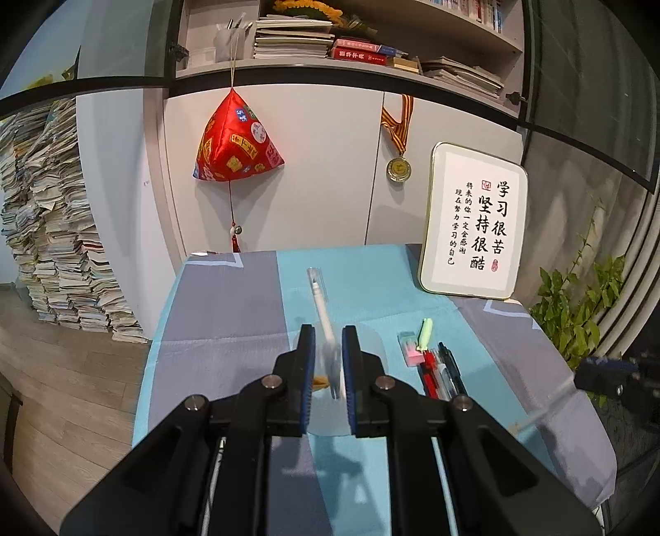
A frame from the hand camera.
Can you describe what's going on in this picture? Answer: Dark gripper jaws reach over a cloth-covered desk with pens and other stationery on it, in front of white cabinets with a hanging red ornament and a medal, with a framed Chinese sign, a leafy plant and tall stacks of paper around it.
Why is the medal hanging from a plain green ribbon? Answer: The medal's ribbon isn't plain green; it has red and yellow stripes.
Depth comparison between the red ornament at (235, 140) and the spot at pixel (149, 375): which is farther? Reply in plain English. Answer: Looks like the red ornament at (235, 140).
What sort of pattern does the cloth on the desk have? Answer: It has wide bands of light blue and greyish purple.
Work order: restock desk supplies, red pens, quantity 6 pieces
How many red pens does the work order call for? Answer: The work order calls for 6 pieces.
